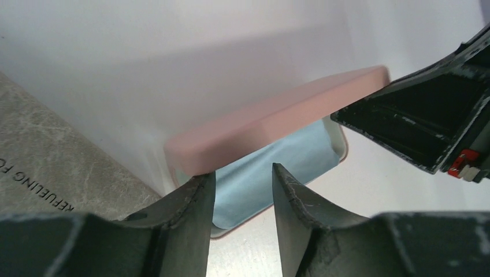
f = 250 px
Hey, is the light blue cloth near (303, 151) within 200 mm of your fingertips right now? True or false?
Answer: True
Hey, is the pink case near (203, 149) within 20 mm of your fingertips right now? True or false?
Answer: False
